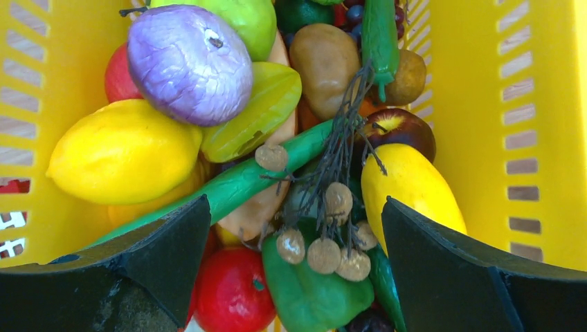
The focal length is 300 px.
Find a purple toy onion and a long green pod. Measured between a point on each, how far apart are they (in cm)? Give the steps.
Purple toy onion: pixel (190, 66), depth ≈ 15.5 cm
Long green pod: pixel (380, 48), depth ≈ 25.0 cm
Difference across the image ≈ 13.3 cm
Depth difference = 25.0 - 15.5 = 9.5 cm
Straight-line distance = √(difference across the image² + depth difference²) = √(13.3² + 9.5²) = 16.3 cm
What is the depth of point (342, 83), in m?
0.25
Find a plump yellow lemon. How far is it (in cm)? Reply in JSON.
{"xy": [125, 155], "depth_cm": 17.3}
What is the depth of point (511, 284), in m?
0.06
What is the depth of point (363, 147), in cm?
21.7
